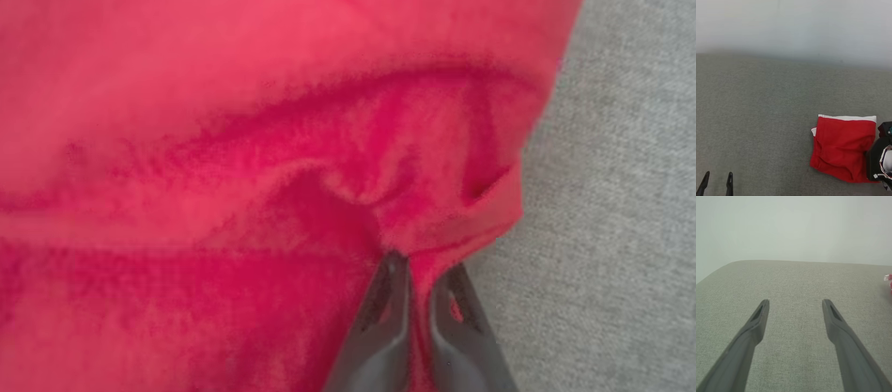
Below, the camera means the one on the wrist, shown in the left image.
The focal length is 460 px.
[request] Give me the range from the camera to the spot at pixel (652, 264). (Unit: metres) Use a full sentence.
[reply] From the viewpoint of this photo, the spot at pixel (652, 264) is 0.093 metres away.
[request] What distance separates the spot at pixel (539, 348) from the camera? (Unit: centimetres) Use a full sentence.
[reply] Seen from the camera, the spot at pixel (539, 348) lies at a depth of 9.7 centimetres.
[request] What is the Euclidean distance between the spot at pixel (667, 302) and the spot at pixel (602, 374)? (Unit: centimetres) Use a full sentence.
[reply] A straight line from the spot at pixel (667, 302) to the spot at pixel (602, 374) would be 2.2 centimetres long.
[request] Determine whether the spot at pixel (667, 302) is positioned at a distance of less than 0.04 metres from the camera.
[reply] no
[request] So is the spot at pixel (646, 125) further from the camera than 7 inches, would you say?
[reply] no
